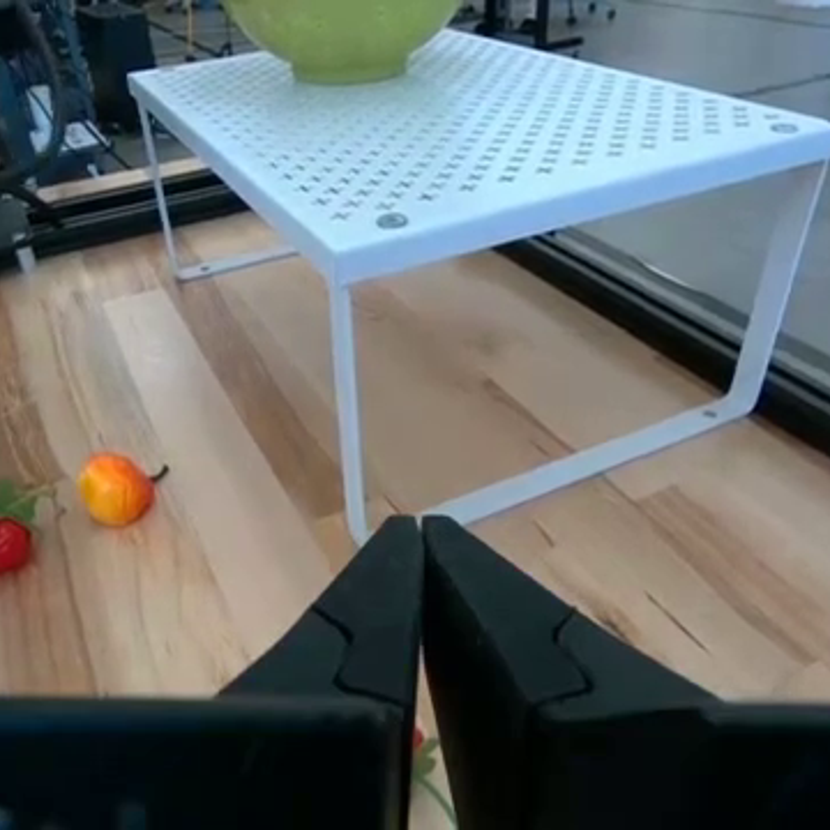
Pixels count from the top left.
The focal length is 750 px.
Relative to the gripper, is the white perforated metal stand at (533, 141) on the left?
no
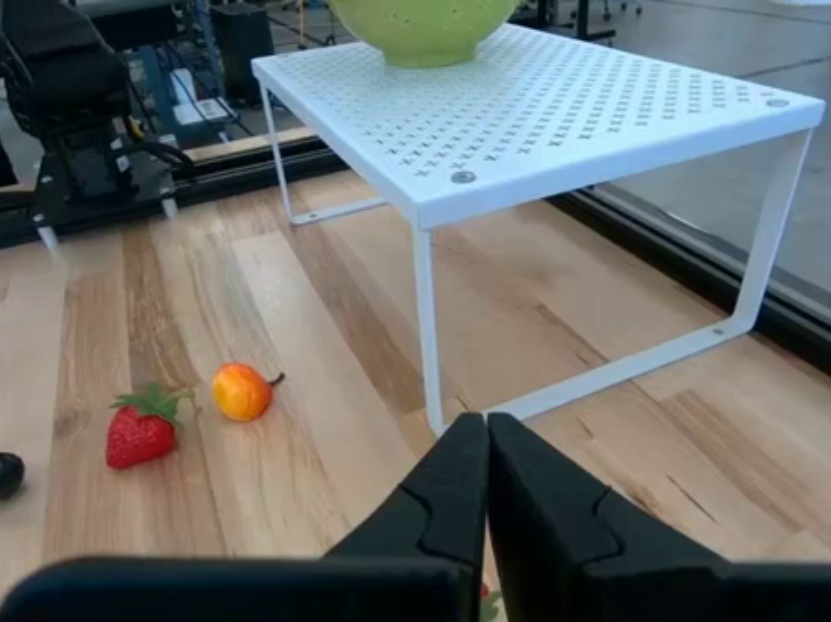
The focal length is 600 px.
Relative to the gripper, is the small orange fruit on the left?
yes
